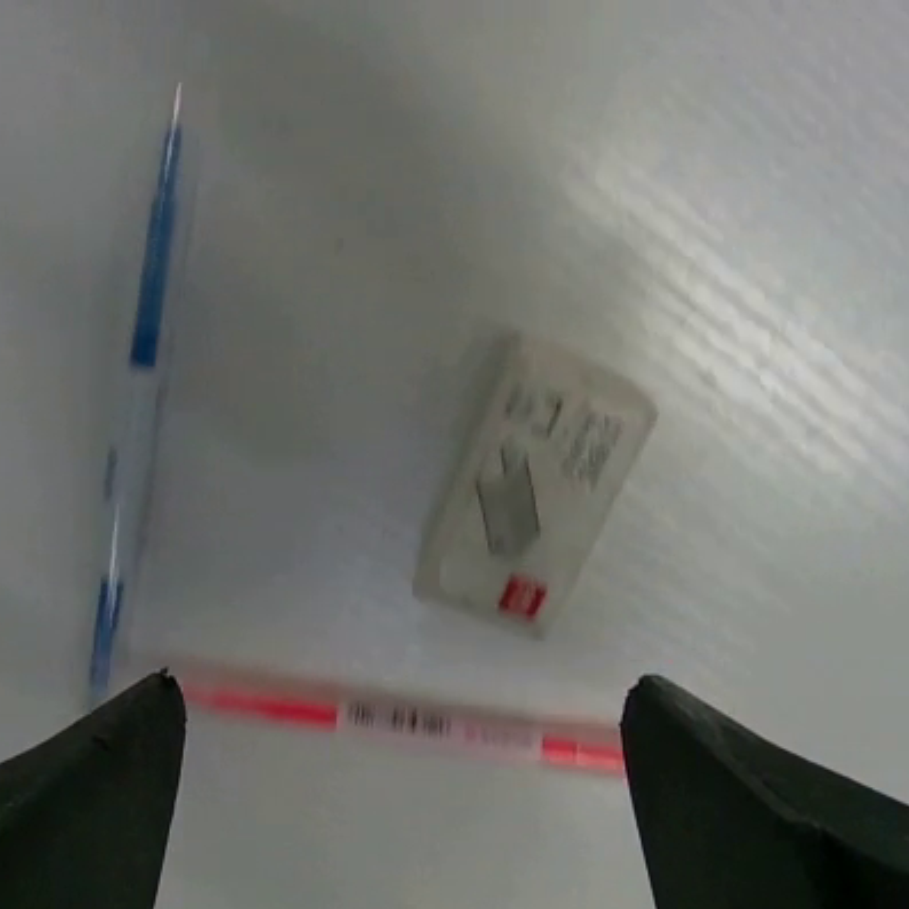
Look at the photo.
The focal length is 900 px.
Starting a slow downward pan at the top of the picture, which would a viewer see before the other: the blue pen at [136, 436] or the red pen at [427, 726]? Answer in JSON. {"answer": "the blue pen"}
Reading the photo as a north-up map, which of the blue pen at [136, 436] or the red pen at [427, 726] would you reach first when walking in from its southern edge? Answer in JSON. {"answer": "the red pen"}
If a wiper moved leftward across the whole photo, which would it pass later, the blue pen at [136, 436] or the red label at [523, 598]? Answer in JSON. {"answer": "the blue pen"}
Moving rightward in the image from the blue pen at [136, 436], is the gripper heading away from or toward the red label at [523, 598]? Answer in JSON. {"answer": "toward"}
